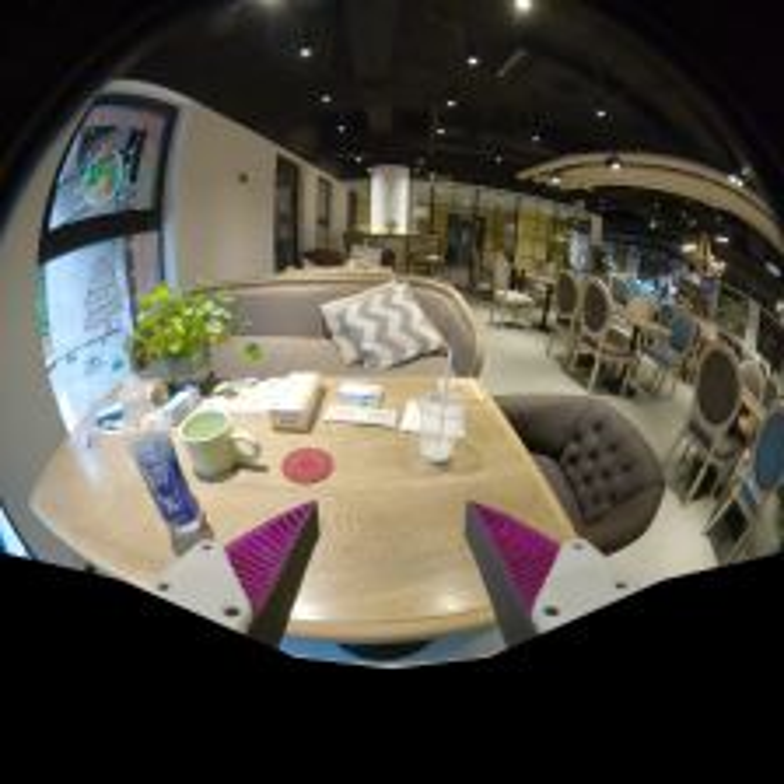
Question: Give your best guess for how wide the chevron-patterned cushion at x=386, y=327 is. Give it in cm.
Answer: About 35.5 cm

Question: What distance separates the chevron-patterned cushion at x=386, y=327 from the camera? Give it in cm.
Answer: About 140.3 cm

